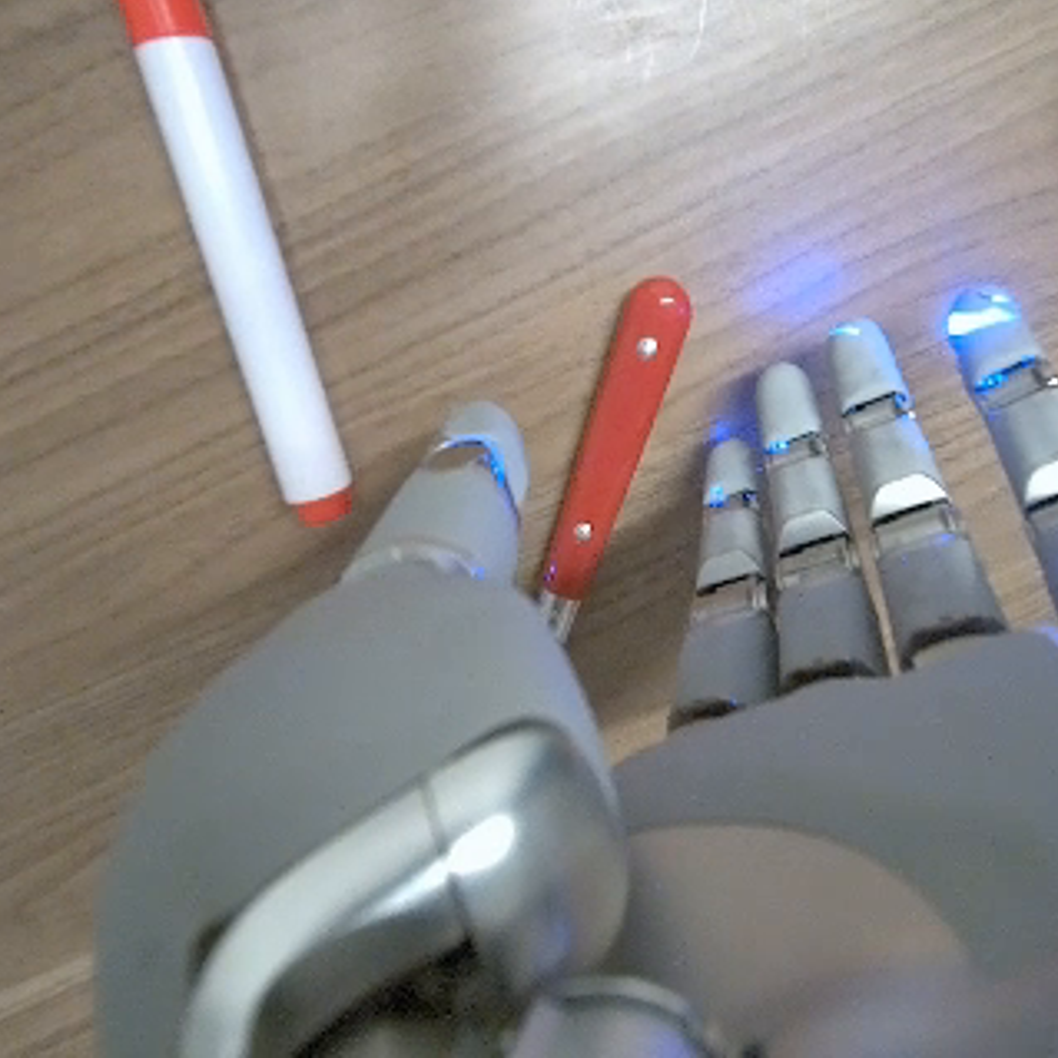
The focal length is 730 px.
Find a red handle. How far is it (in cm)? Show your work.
Pixel: (658, 306)
Endpoints: (563, 594), (668, 279)
Size in the image = √((668 - 563)² + (594 - 279)²) = 332 px
True size ≈ 8.4 cm
Depth = focal length · true size / size in the image = 730 · 8.4 / 332 = 18.5 cm
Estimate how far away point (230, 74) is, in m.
0.17
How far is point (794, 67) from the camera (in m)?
0.19
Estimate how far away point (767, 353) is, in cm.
20.8
